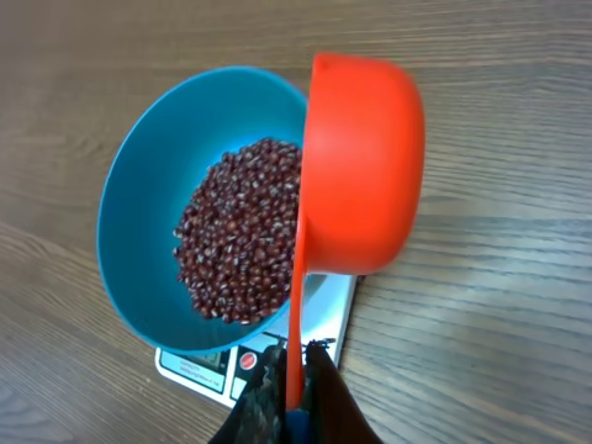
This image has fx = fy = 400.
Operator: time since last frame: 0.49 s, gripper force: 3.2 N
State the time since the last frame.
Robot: 0.49 s
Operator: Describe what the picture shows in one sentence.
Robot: A gripper holds an orange-red scoop above a blue bowl of dark reddish-brown beans, which sits on a small digital scale on a wood-grain surface.
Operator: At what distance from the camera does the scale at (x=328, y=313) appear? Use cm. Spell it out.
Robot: Twenty-seven centimetres.
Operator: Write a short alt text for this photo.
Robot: A bright scoop is held over a bowl of dark beans on a wooden surface.
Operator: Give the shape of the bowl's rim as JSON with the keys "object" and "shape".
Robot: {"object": "bowl rim", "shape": "round"}
